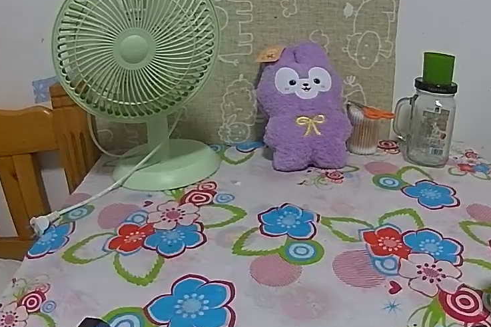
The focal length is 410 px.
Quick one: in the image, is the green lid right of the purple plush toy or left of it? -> right
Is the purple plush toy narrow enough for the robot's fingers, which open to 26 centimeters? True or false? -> true
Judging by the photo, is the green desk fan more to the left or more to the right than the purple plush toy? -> left
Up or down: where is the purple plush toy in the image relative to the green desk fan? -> down
